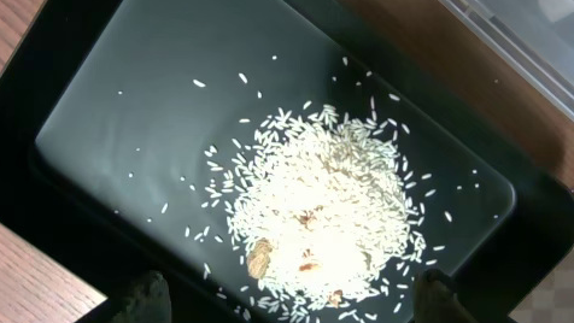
How much reach is still needed along the approach axis to get level with the black tray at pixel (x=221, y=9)?
(a) 9.6 cm
(b) 24.4 cm
(c) 15.3 cm
(d) 6.0 cm
Answer: (c) 15.3 cm
Verify: TCP axis passes within 2.9 cm of the black tray.
(a) No
(b) Yes
Answer: (a) No
